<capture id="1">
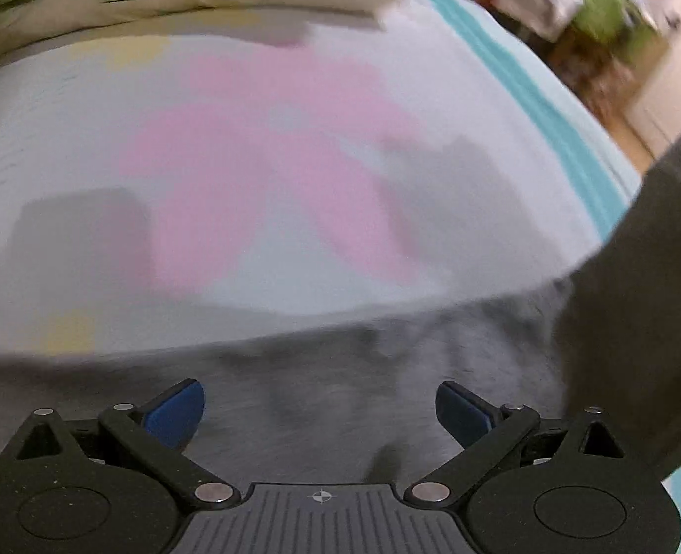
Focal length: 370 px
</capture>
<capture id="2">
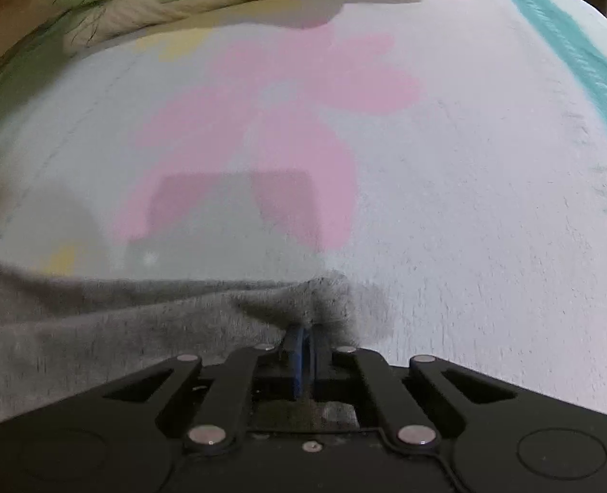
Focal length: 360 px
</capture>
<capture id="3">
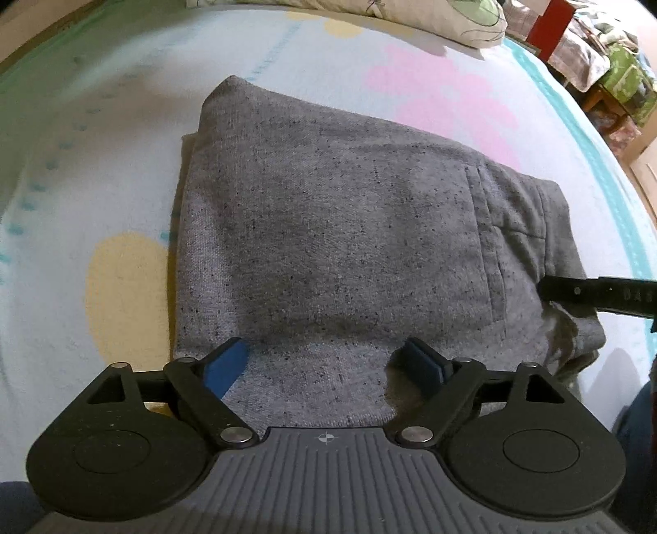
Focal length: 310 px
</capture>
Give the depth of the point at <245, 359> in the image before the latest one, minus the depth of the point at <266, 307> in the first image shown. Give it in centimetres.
-7.5 cm
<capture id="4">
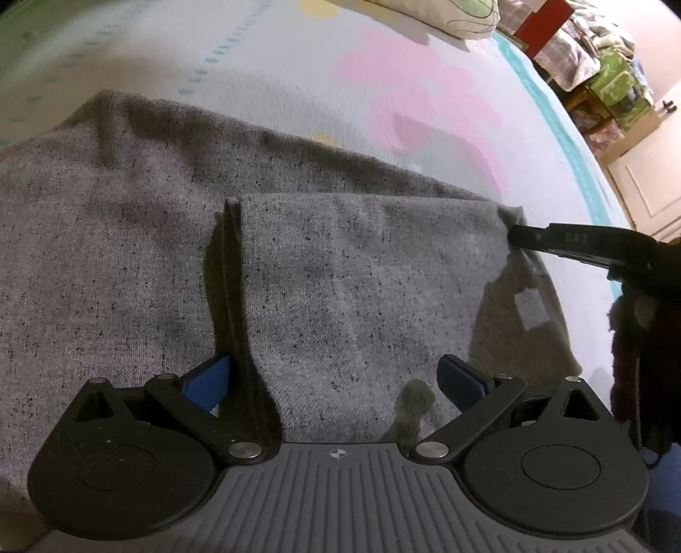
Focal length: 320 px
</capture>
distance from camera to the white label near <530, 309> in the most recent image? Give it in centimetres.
18.7 cm
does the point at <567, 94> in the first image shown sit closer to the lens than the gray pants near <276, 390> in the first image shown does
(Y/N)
N
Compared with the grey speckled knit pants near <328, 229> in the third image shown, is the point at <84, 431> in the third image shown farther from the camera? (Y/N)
N
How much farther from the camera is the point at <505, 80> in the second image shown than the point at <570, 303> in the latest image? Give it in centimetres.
4.4 cm
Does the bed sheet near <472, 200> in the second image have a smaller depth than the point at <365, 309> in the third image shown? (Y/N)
N
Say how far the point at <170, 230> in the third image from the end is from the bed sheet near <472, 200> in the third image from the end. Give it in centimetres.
19.7 cm
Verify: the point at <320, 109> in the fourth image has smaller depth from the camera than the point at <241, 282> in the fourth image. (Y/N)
N
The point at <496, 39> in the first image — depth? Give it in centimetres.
54.8 cm
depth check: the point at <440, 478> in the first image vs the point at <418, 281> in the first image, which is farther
the point at <418, 281> in the first image
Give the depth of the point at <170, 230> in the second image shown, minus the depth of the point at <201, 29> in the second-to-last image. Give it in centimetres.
-8.3 cm
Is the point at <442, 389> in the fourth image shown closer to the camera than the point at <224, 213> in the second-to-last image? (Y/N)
Y
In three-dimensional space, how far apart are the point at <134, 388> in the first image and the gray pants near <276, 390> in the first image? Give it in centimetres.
6.1 cm
